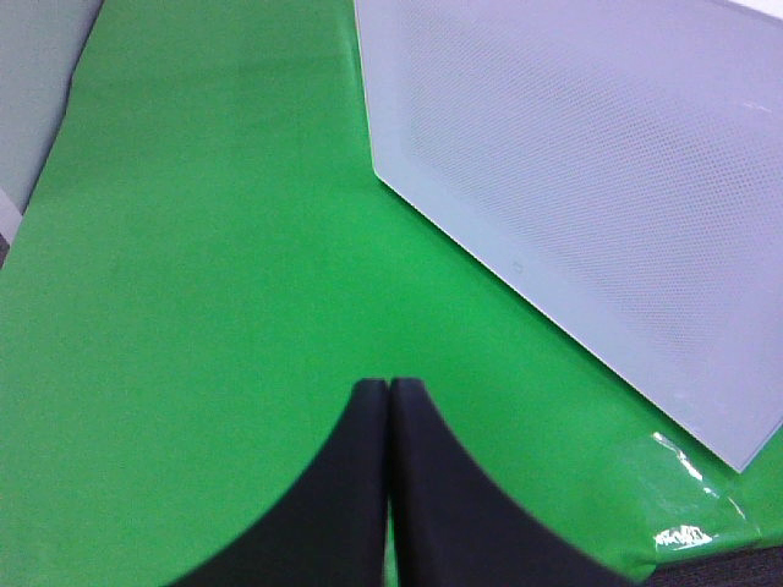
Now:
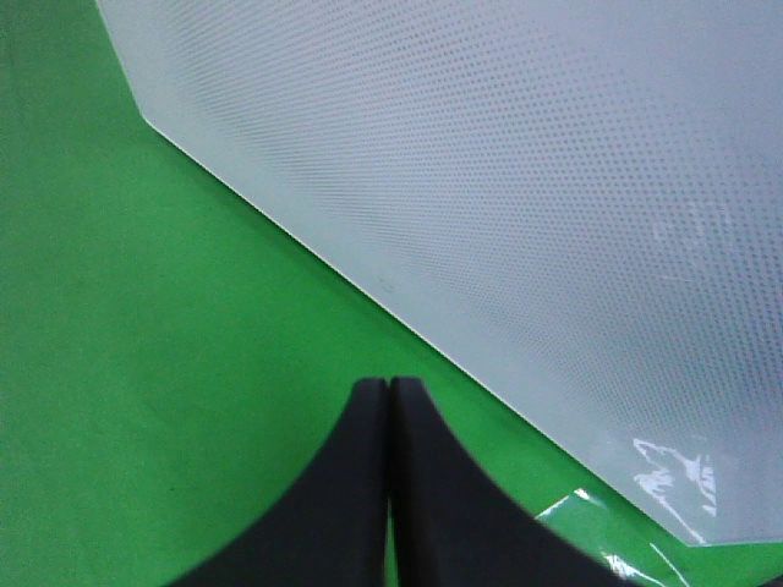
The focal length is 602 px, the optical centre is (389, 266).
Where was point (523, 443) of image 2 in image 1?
[614, 396]
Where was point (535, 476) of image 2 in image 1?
[620, 418]
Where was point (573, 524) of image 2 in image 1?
[646, 454]
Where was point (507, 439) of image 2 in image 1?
[602, 391]
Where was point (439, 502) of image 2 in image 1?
on the gripper
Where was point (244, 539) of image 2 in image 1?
on the gripper
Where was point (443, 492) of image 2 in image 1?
on the gripper
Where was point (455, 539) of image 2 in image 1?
on the gripper
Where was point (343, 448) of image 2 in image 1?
on the gripper
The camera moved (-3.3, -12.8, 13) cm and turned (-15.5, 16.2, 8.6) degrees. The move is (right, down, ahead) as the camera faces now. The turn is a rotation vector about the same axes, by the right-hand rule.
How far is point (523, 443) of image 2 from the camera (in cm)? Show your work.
Same point in image 1: (614, 396)
Lens distortion: small
Without the rotation = (614, 396) rotated by (15.5, -16.2, -8.6) degrees = (436, 208)
Shift in y = 208 - 443 = -235 px
Pixels from centre = 208 - 266 = -58 px
Depth = (focal length * move down - pixels from centre * move ahead) / shift = (602 * (-12.8) - (-58) * 13) / (-235) = (-7705.6 - (-754)) / (-235) = -6951.6 / (-235) = 29.6 cm
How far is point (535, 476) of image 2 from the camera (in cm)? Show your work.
Same point in image 1: (620, 418)
Lens distortion: small
Without the rotation = (620, 418) rotated by (15.5, -16.2, -8.6) degrees = (442, 227)
Shift in y = 227 - 476 = -249 px
Pixels from centre = 227 - 266 = -39 px
Depth = (focal length * move down - pixels from centre * move ahead) / shift = (602 * (-12.8) - (-39) * 13) / (-249) = (-7705.6 - (-507)) / (-249) = -7198.6 / (-249) = 28.9 cm
